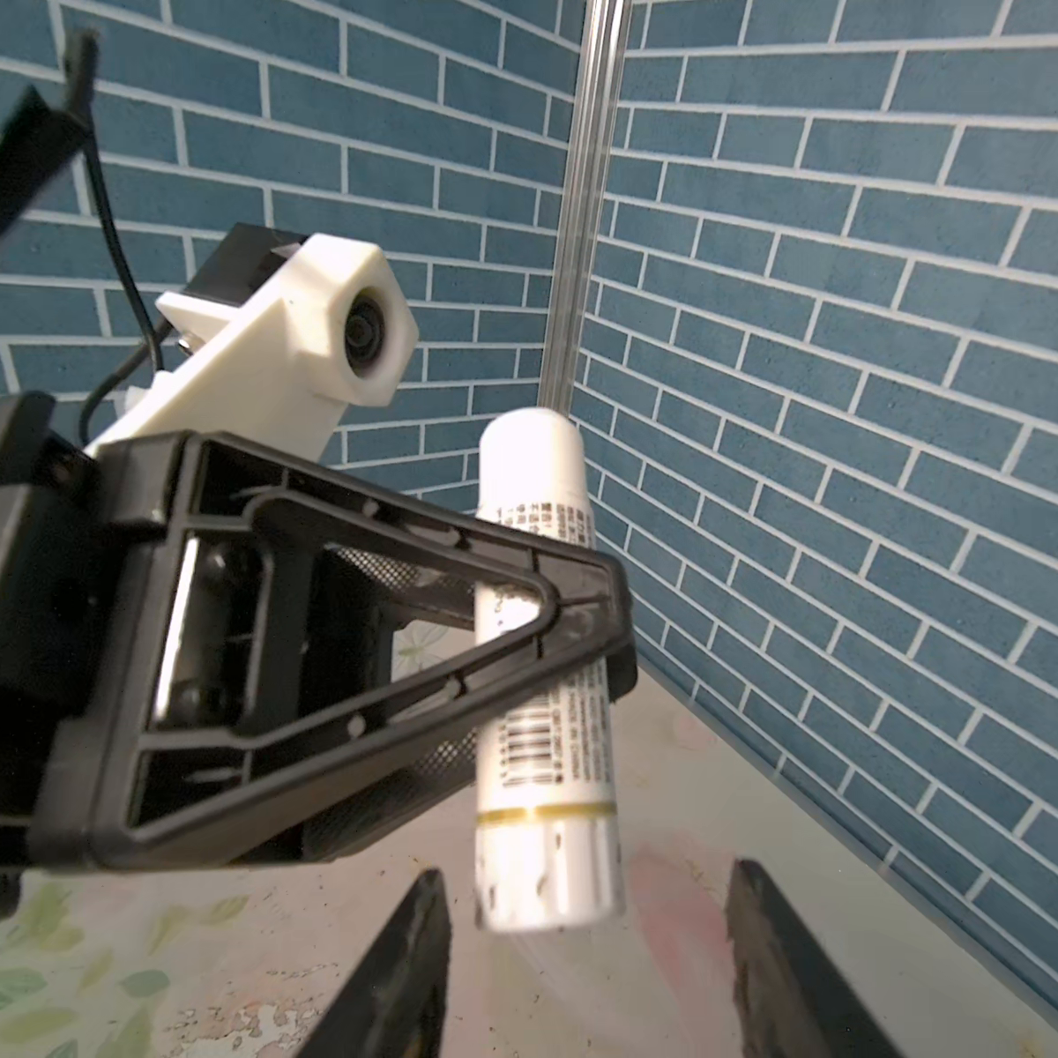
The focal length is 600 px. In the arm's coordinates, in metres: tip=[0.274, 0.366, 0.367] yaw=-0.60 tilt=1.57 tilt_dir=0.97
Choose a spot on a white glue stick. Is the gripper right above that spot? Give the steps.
White glue stick: pixel (551, 883)
Going straight down, the gripper lands at: (574, 895)
Gap right in the image ≈ -0.004 m
Gap up in the image ≈ 0.001 m
Image right, in the arm's axes = (cos(yaw), sin(yaw)) = (cos(-0.60), sin(-0.60)) = (0.825, -0.565)
Image up, in the arm's axes = (-sin(yaw), cos(yaw)) = (0.565, 0.825)
Move = gap right * image right + gap up * image up = -0.004 * (0.825, -0.565) + 0.001 * (0.565, 0.825) = (-0.003, 0.003) m
New position = tip + move = (0.274, 0.366) + (-0.003, 0.003) = (0.271, 0.369) m
Length of the move = sqrt((-0.003)^2 + 0.003^2) = 0.004 m
Lined up (within 0.02 m)? 0.004 < 0.02, so yes
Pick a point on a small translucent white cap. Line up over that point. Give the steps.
Small translucent white cap: pixel (533, 446)
Going straight down, the gripper lands at: (574, 895)
Gap right in the image ≈ -0.017 m
Gap up in the image ≈ 0.059 m
Image right, in the arm's axes = (cos(yaw), sin(yaw)) = (cos(-0.60), sin(-0.60)) = (0.825, -0.565)
Image up, in the arm's axes = (-sin(yaw), cos(yaw)) = (0.565, 0.825)
Move = gap right * image right + gap up * image up = -0.017 * (0.825, -0.565) + 0.059 * (0.565, 0.825) = (0.019, 0.058) m
New position = tip + move = (0.274, 0.366) + (0.019, 0.058) = (0.293, 0.424) m
Length of the move = sqrt(0.019^2 + 0.058^2) = 0.061 m
Lined up before the move (within 0.02 m)? 0.061 >= 0.02, so no
